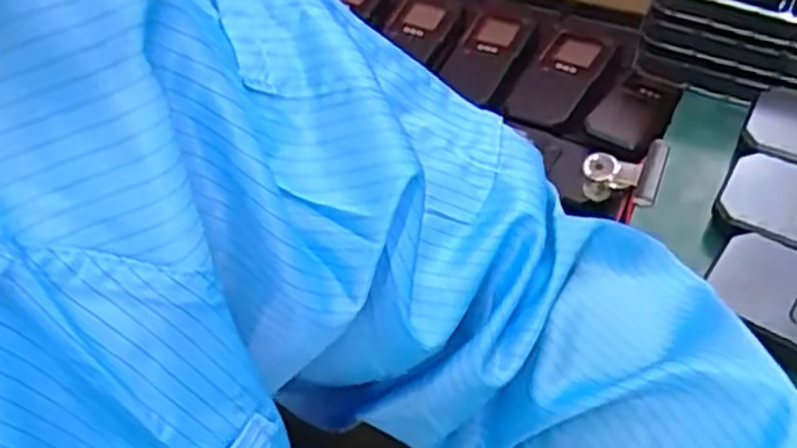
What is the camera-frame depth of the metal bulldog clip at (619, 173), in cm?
46.3
